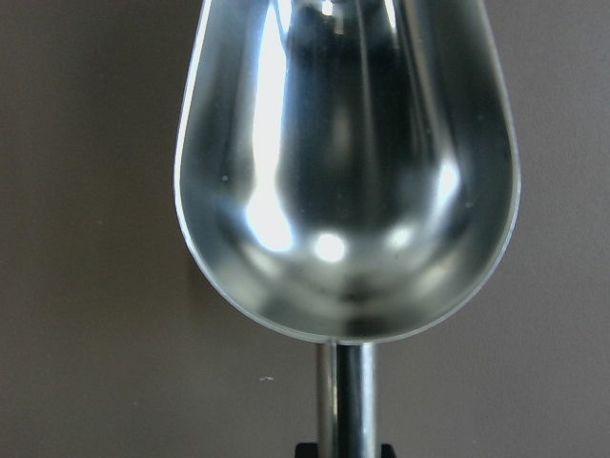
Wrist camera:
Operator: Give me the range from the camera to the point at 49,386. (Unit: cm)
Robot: 20cm.
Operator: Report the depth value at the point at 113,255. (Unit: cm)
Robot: 19cm.
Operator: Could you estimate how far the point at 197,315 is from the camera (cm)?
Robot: 19cm.
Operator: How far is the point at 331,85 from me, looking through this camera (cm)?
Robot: 15cm.
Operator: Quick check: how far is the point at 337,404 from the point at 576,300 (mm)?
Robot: 130mm.
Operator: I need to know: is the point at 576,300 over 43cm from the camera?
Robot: No.
